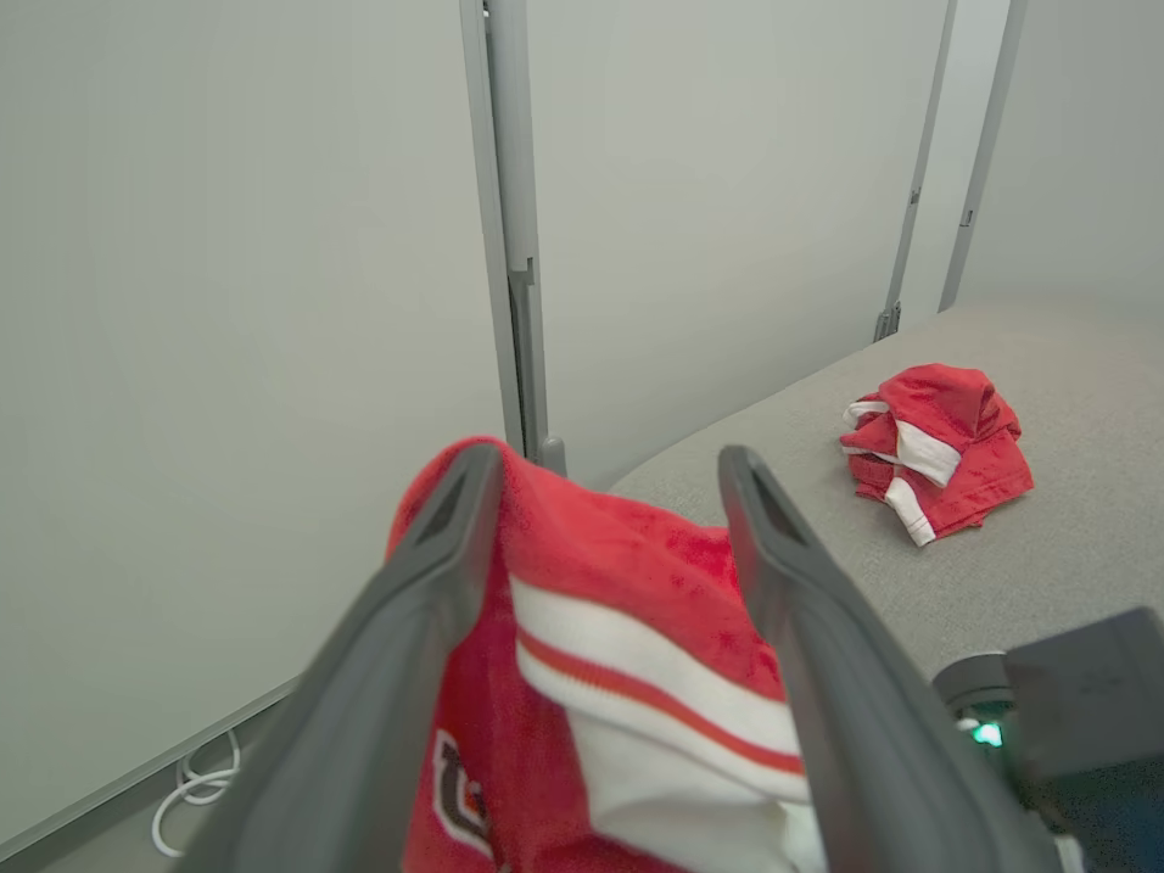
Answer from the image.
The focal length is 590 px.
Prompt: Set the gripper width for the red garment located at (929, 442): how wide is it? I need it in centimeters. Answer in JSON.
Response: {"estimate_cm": 14.1}

